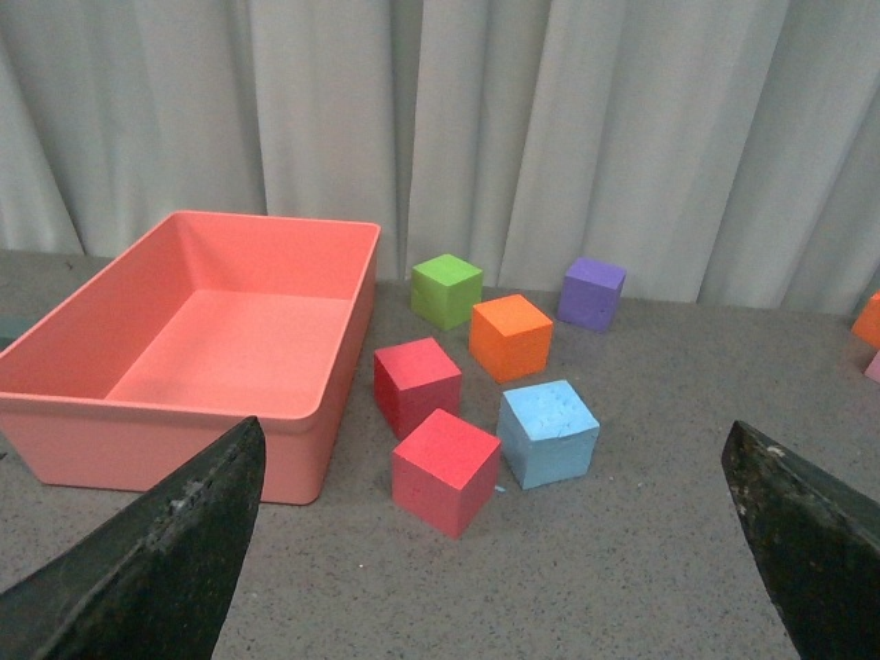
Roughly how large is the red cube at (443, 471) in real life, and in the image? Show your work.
Actual size: about 7.9 cm
Opposite edges: (417, 515), (471, 426)
Size in the image = sqrt((471 - 417)^2 + (515 - 426)^2) = 104 px
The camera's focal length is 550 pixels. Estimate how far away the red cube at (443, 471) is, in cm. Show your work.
Distance from the camera = focal length * actual size / size in the image = 550 * 7.9 / 104 = 41.8 cm
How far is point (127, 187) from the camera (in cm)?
71.8
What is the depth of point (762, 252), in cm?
69.1
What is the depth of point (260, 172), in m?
0.71
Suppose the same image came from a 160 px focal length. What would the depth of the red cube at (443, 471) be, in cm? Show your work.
Distance from the camera = focal length * actual size / size in the image = 160 * 7.9 / 104 = 12.2 cm
